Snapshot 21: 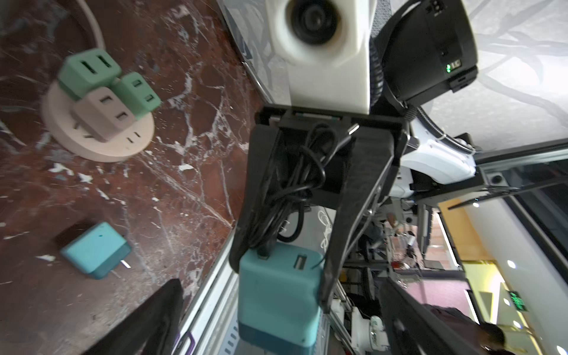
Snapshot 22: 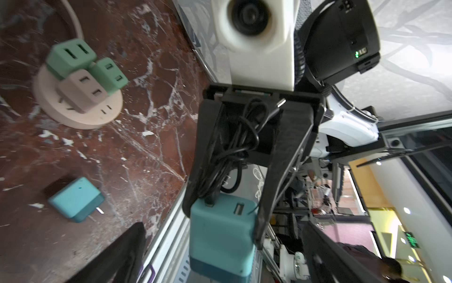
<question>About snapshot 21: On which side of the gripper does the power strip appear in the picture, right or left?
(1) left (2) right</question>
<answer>1</answer>
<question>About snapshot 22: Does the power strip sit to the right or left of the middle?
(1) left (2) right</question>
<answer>1</answer>
